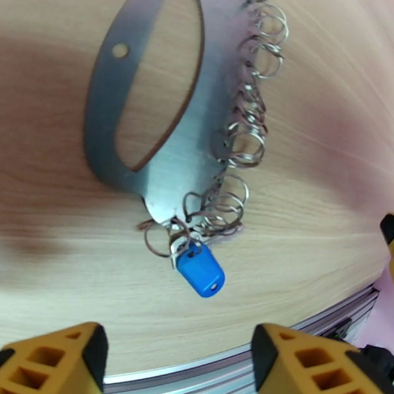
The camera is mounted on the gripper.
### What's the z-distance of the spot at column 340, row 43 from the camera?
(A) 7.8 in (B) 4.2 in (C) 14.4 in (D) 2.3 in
A

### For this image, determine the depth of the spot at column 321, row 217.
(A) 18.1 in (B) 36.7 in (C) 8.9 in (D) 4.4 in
C

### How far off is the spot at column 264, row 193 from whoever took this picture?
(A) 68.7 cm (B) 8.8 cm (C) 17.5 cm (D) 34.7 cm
C

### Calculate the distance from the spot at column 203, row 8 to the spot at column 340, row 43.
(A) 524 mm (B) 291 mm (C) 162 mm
C

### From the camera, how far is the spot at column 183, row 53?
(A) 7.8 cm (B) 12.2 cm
B

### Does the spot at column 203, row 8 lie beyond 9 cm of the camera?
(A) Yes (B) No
A

